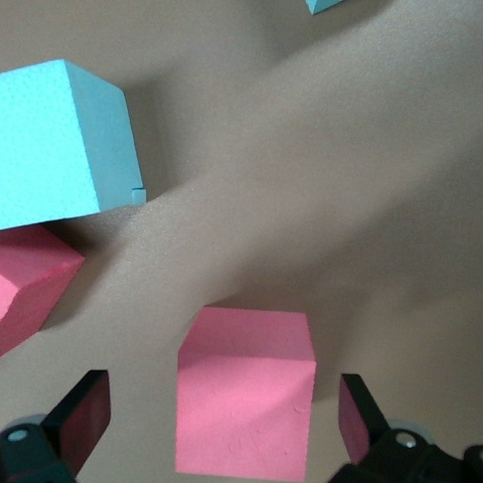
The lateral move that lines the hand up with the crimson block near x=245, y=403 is 0.008 meters to the right.
